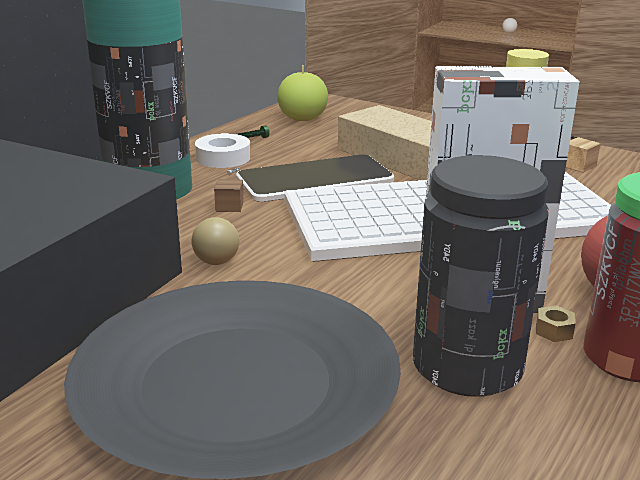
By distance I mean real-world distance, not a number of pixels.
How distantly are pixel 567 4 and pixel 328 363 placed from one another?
6.197 feet

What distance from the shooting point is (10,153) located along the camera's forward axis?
64.8cm

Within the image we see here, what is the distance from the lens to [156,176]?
605mm

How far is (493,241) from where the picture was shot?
444 mm

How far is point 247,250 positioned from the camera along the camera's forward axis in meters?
0.68

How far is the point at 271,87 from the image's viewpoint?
4.13 meters

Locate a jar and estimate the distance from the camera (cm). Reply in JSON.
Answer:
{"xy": [479, 273], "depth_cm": 45.4}

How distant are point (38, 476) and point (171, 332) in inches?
5.67

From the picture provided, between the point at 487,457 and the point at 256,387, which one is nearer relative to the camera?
the point at 487,457

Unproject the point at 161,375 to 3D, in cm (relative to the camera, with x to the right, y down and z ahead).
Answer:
(-10.4, 8.9, 51.0)

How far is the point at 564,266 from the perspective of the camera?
661mm

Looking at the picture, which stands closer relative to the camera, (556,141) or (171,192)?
(556,141)

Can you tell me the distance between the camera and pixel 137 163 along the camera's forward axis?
0.75 meters

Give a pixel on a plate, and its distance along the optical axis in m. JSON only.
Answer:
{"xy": [232, 379], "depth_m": 0.507}

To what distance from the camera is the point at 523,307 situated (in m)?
0.47

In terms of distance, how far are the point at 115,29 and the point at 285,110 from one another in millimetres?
332

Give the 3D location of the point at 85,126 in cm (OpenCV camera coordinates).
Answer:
(-36.3, -17.6, 120.7)

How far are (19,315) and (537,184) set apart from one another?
326 millimetres

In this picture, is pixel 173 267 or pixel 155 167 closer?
pixel 173 267
